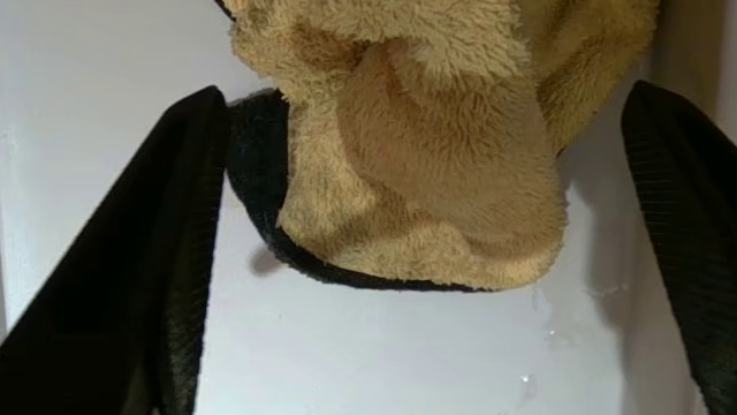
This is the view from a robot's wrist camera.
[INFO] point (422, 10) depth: 14.2 cm.
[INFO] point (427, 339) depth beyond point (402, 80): 9.7 cm.
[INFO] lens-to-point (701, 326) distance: 11.1 cm.
